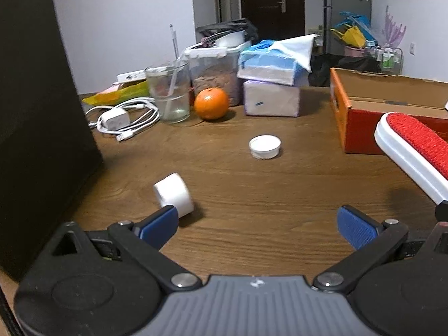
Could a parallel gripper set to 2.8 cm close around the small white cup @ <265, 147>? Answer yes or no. No.
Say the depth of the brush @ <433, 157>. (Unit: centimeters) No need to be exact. Around 16 cm.
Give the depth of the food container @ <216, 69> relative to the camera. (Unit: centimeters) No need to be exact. Around 47 cm.
